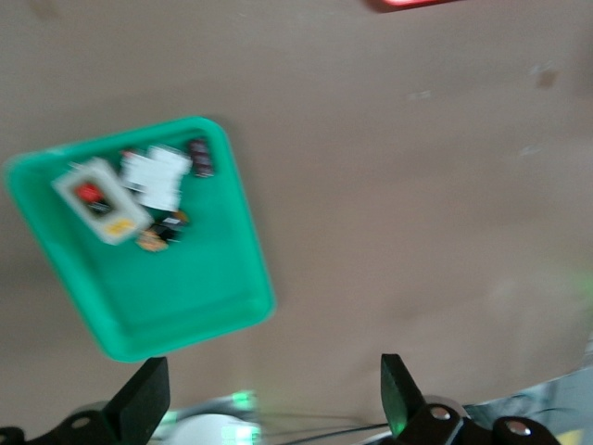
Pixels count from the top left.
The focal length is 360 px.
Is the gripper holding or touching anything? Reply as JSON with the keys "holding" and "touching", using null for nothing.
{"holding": null, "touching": null}
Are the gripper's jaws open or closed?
The gripper is open, with its two black fingers spread wide apart.
Camera-to-green tray @ (186,297) range in centimeters? Format: JSON
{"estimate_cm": 56.6}
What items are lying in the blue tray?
The tray is green, not blue, and it holds a white box-like item, some white pieces and a few small dark items.
Is pixel (213,44) less than 100 centimeters out from the lens? Format: JSON
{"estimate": true}
